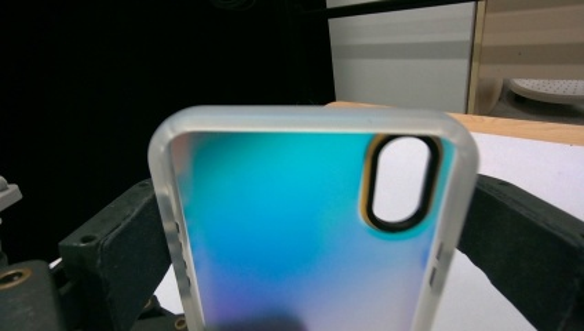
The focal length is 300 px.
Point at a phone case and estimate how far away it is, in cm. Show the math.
Position in the image: (292, 261)
Opposite edges: (163, 218), (463, 218)
Size in the image = 463 - 163 = 300 px
Actual size ≈ 7.8 cm
Depth = focal length · actual size / size in the image = 300 · 7.8 / 300 = 7.8 cm
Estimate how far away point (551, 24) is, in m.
1.062
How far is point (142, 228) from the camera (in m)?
0.086
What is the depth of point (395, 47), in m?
1.445
